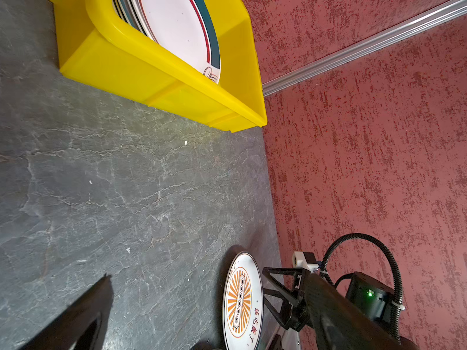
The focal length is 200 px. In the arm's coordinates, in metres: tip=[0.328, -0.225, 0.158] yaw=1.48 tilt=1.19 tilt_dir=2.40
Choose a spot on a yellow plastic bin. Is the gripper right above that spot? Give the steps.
Yellow plastic bin: at (111, 59)
Going straight down, the gripper lands at: (69, 271)
Offset right in the picture ≈ -0.033 m (measured parallel to the ground, though from here the point appears right of the landing spot)
Offset up in the picture ≈ 0.160 m
Picture right, in the arm's axes = (cos(yaw), sin(yaw)) = (cos(1.48), sin(1.48)) = (0.091, 0.996)
Picture up, in the arm's axes = (-sin(yaw), cos(yaw)) = (-0.996, 0.091)
Move = offset right × picture right + offset up × picture up = -0.033 × (0.091, 0.996) + 0.160 × (-0.996, 0.091) = (-0.162, -0.018) m
Goal = tip + move = (0.328, -0.225) + (-0.162, -0.018) = (0.166, -0.243) m
Length of the move = √((-0.162)² + (-0.018)²) = 0.163 m
Lined up (within 0.02 m)? 0.163 ≥ 0.02, so no
